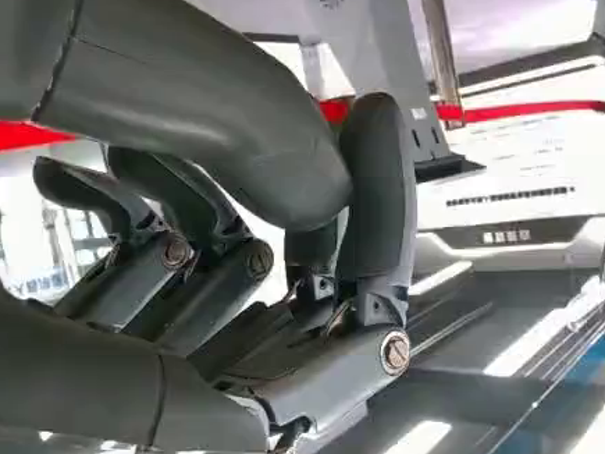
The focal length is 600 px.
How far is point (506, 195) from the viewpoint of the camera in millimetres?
7782

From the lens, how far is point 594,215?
6974mm

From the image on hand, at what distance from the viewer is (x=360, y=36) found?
4.904 feet

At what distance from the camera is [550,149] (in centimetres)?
724.4

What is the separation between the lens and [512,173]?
301.68 inches

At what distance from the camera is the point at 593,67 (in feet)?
20.885

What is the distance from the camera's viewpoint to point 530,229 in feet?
24.962
